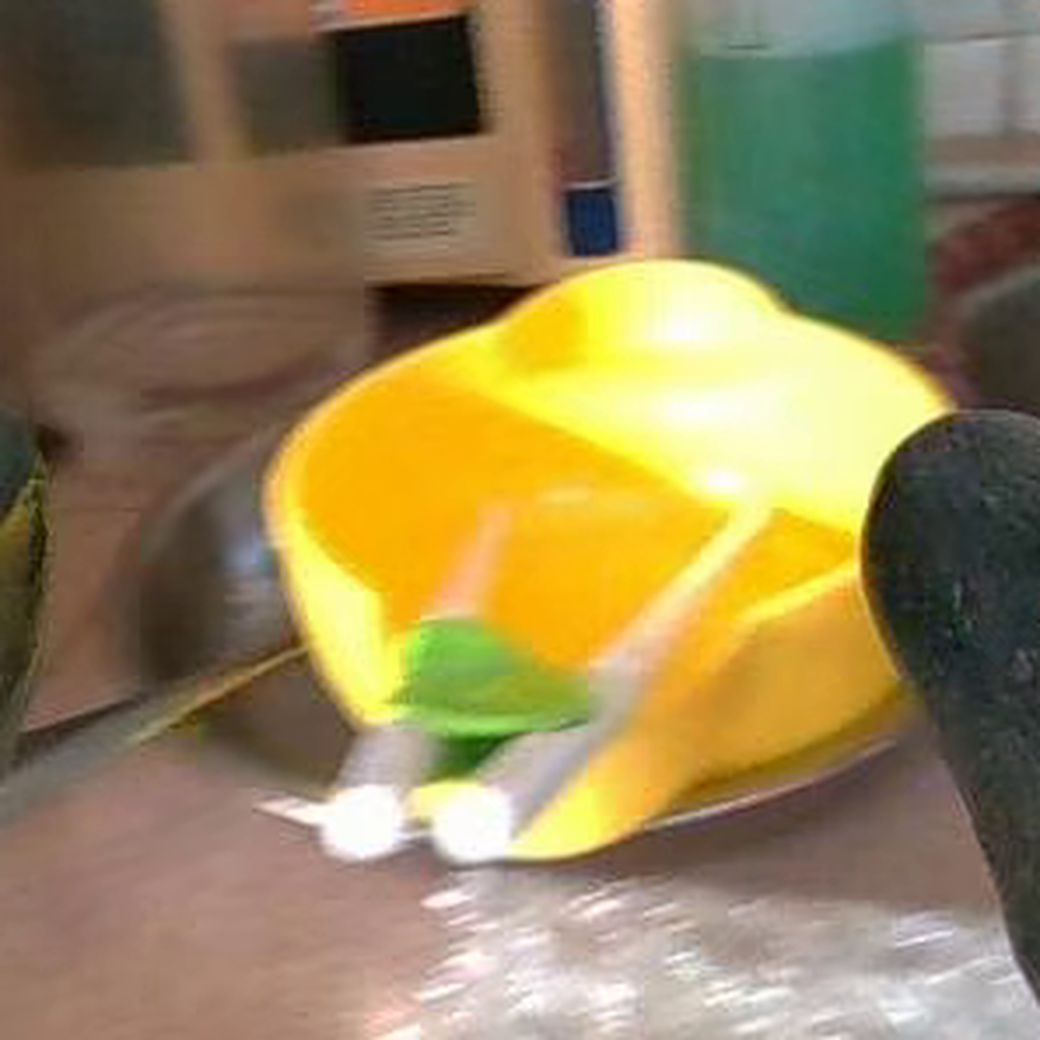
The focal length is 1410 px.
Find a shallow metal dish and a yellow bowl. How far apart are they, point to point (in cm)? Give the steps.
Shallow metal dish: pixel (197, 586), depth ≈ 27.5 cm
Yellow bowl: pixel (649, 393), depth ≈ 27.5 cm
Offset in the image plane ≈ 9.6 cm
Depth offset = 27.5 − 27.5 = 0.0 cm
Total distance = √(offset in the image plane² + depth offset²) = √(9.6² + 0.0²) = 9.6 cm
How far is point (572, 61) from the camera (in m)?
0.363
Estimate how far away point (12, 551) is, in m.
0.091
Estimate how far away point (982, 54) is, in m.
0.506
